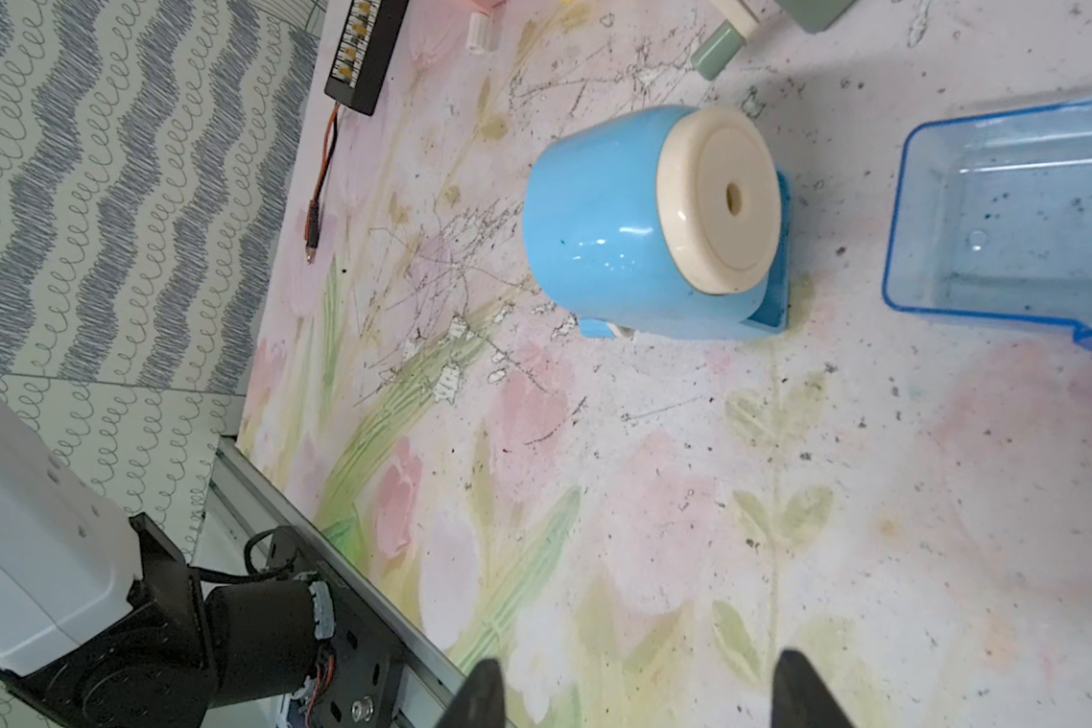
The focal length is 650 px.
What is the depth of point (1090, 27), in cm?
17.9
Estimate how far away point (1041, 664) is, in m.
0.164
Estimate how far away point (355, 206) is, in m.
0.507
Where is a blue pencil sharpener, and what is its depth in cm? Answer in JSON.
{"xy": [635, 222], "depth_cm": 17.3}
